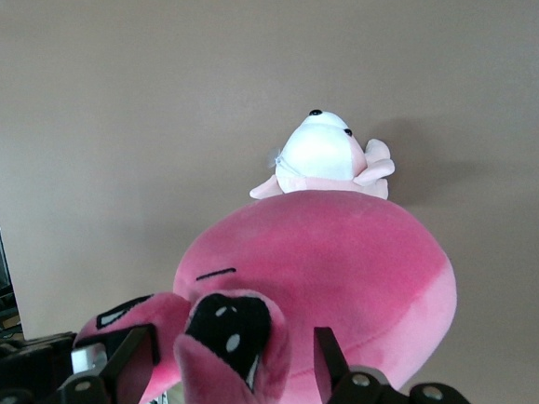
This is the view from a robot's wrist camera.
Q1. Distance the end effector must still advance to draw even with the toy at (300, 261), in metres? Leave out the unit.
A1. 0.016

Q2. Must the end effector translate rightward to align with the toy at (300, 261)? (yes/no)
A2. yes

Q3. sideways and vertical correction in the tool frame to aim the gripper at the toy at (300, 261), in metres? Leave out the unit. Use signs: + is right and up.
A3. 0.033, 0.033

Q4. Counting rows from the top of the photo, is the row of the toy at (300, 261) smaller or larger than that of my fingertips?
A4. smaller

